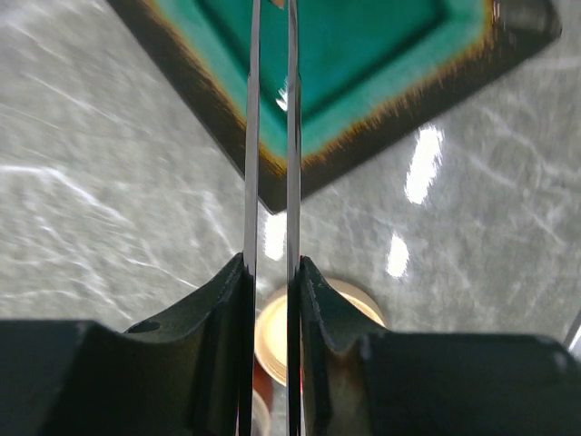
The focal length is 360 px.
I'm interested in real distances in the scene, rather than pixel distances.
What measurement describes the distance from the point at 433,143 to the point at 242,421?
21.4 cm

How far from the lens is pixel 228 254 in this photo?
304 mm

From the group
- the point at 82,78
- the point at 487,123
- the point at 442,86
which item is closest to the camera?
the point at 442,86

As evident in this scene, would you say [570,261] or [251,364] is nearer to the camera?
[251,364]

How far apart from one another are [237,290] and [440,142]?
0.203 metres

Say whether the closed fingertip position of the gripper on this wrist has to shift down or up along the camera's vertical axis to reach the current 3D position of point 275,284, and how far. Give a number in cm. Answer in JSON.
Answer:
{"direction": "down", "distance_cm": 3.8}

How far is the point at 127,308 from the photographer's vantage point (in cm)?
34.1

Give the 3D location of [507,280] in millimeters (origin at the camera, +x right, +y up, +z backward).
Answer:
(175, -48, -282)

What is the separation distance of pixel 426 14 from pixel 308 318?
0.682 ft

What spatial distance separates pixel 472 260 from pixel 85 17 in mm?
337

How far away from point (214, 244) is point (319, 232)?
8.9cm

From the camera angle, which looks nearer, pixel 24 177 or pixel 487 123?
pixel 487 123

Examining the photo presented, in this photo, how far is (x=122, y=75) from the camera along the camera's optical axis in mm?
258

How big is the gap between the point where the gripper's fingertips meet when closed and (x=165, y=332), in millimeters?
82

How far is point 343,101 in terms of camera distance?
23.5 cm

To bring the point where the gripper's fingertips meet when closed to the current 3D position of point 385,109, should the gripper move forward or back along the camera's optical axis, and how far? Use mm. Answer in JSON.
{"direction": "forward", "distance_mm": 79}

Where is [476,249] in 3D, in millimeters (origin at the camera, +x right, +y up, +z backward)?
(146, -23, -275)

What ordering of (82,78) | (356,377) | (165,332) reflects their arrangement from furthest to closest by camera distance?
1. (82,78)
2. (165,332)
3. (356,377)

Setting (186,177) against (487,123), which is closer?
(487,123)

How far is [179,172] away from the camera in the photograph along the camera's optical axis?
0.281 meters

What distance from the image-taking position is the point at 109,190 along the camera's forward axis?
0.295 metres

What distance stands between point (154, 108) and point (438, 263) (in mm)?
251

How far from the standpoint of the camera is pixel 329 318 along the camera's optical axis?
0.083 metres

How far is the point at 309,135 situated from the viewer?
246 mm

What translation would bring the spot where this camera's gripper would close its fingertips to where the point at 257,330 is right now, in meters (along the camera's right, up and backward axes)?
(-0.022, -0.078, -0.160)

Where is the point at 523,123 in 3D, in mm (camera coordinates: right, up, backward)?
(158, 66, -237)

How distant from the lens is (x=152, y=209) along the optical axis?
0.973 feet
